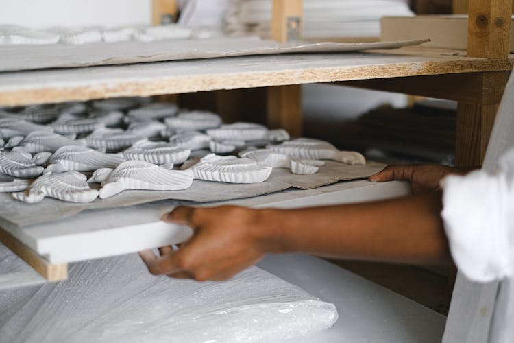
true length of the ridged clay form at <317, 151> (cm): 16
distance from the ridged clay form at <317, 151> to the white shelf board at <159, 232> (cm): 43
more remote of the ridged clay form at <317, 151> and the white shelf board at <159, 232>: ridged clay form
